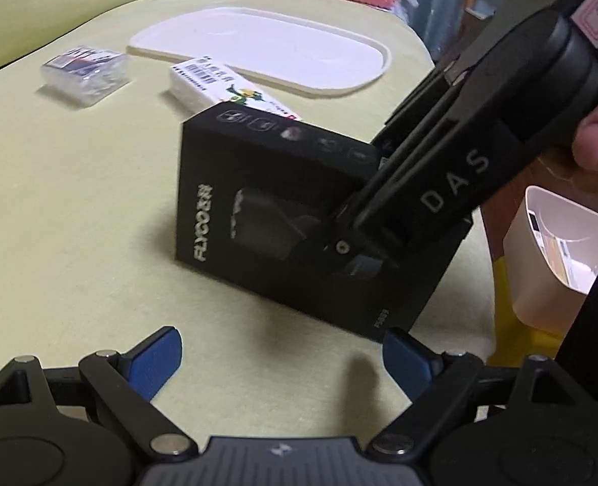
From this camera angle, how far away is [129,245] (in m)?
0.196

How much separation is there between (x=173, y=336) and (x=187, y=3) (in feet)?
2.238

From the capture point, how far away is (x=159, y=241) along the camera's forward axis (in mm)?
202

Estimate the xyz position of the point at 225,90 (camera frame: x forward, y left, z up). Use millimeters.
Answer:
(273, 57, 119)

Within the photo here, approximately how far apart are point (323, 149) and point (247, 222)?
0.048 meters

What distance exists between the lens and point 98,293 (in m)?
0.173

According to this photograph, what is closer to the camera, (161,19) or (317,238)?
(317,238)

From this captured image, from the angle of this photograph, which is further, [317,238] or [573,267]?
[573,267]

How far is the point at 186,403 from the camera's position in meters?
0.144

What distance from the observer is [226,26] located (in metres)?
0.442

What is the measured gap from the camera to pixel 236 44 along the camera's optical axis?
0.394 meters

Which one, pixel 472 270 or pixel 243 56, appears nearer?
pixel 472 270

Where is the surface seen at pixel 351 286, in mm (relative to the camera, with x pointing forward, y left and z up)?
(164, -23, -19)

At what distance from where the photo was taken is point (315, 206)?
158mm

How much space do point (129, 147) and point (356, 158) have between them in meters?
0.187

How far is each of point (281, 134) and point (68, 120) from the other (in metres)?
0.234

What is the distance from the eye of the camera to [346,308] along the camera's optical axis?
173 mm

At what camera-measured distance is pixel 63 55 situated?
0.294 m

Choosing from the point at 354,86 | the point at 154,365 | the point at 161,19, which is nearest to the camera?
the point at 154,365

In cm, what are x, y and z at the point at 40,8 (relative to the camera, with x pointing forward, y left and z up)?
(38.4, 38.5, 35.5)

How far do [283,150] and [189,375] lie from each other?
105 mm

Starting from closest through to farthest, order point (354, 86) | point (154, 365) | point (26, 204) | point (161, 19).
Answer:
point (154, 365) → point (26, 204) → point (354, 86) → point (161, 19)

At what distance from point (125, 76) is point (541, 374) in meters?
0.383
